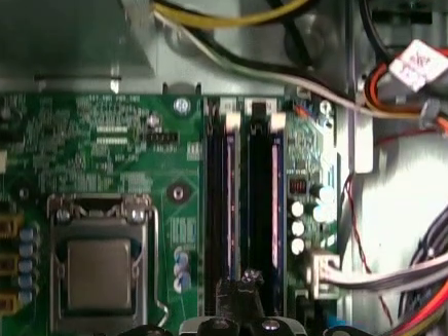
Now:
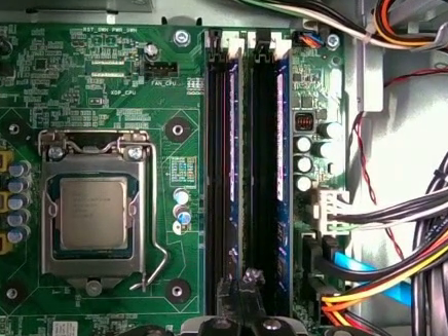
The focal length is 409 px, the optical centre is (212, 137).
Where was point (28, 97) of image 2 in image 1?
[37, 163]
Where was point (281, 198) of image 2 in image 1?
[275, 263]
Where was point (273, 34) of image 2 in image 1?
[269, 101]
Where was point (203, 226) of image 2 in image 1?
[202, 284]
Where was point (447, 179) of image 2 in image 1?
[429, 252]
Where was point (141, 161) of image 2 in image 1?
[143, 224]
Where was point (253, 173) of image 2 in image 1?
[249, 234]
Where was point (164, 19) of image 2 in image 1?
[166, 84]
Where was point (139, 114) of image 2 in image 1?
[141, 178]
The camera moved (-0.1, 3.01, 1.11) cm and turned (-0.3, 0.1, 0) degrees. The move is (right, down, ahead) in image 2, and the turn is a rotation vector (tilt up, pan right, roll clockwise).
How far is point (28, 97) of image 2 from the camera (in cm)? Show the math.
Same point in image 1: (37, 163)
Lens distortion: small
With the camera's turn undone = (37, 163) rotated by (0.3, -0.1, 0) degrees = (36, 161)
Disparity in y = 161 - 97 = 64 px
Pixels from centre = 161 - 137 = 24 px
Depth = (focal length * move down - pixels from centre * move ahead) / disparity = (409 * 3.01 - 24 * 1.11) / 64 = (1231.09 - 26.64) / 64 = 1204.45 / 64 = 18.8 cm
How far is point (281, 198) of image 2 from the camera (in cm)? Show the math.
Same point in image 1: (275, 263)
Lens distortion: small
With the camera's turn undone = (275, 263) rotated by (0.3, -0.1, 0) degrees = (274, 261)
Disparity in y = 261 - 198 = 63 px
Pixels from centre = 261 - 137 = 124 px
Depth = (focal length * move down - pixels from centre * move ahead) / disparity = (409 * 3.01 - 124 * 1.11) / 63 = (1231.09 - 137.64) / 63 = 1093.45 / 63 = 17.4 cm
